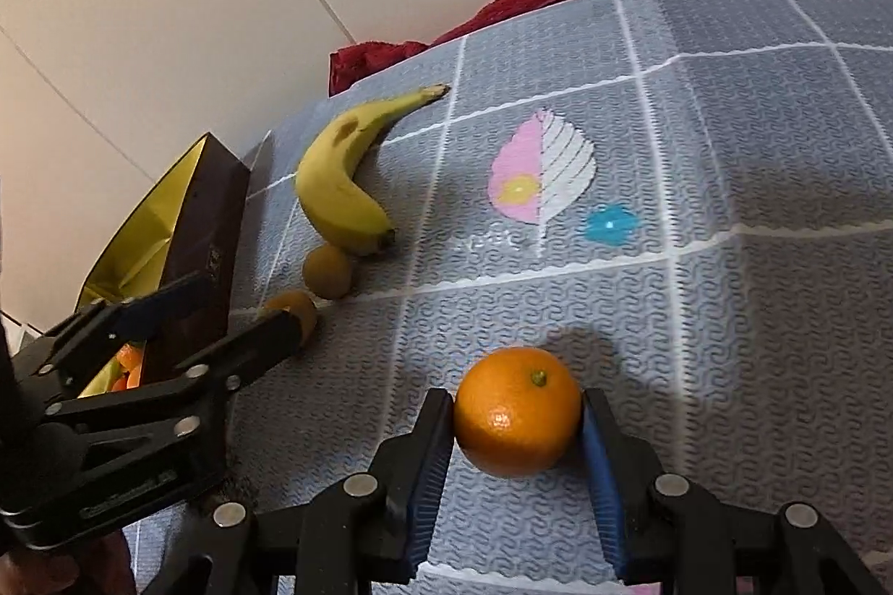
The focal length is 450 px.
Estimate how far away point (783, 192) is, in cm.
12.8
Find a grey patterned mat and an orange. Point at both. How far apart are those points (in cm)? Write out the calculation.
Grey patterned mat: at (776, 355), depth: about 10.5 cm
Orange: at (519, 411), depth: about 9.4 cm
Difference across the image: about 7.1 cm
Depth difference = 10.5 - 9.4 = 1.1 cm
Total distance = sqrt(difference across the image^2 + depth difference^2) = sqrt(7.1^2 + 1.1^2) = 7.2 cm
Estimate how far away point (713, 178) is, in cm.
14.2
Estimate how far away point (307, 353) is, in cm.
18.4
